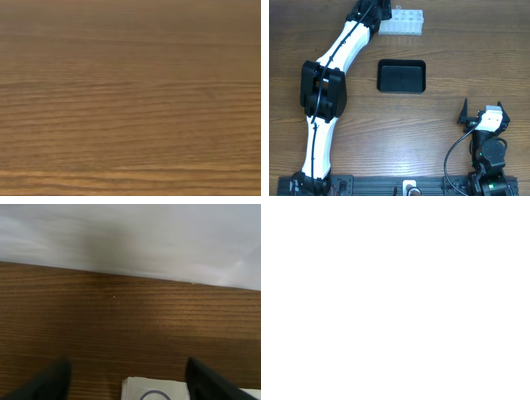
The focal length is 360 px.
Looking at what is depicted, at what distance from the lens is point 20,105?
0.356 metres

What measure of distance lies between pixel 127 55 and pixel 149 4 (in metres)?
0.156

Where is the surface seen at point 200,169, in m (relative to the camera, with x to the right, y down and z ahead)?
(0.061, 0.061, 0.314)

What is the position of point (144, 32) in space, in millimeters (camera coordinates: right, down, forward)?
(19, -90, 494)

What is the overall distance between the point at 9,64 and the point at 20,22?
0.100m

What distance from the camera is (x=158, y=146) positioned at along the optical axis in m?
0.330

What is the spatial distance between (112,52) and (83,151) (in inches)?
6.51

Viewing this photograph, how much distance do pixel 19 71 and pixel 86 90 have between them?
8.1 cm

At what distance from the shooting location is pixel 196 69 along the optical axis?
43.4cm

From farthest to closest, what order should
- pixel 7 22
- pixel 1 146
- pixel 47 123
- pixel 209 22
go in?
1. pixel 209 22
2. pixel 7 22
3. pixel 47 123
4. pixel 1 146

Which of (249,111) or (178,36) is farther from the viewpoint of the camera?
(178,36)

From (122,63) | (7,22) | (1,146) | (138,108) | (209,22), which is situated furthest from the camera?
(209,22)

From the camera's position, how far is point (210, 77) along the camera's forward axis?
0.423 metres

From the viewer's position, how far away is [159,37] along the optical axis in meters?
0.487

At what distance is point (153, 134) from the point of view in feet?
1.121

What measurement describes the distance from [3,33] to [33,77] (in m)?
0.108

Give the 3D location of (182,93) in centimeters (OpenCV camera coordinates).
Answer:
(5.6, -0.5, 39.5)

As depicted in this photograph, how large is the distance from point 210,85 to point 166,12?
182mm

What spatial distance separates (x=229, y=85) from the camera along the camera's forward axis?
0.414m

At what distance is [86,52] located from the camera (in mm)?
441

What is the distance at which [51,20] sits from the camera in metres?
0.497

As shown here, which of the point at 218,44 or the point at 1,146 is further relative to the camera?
the point at 218,44
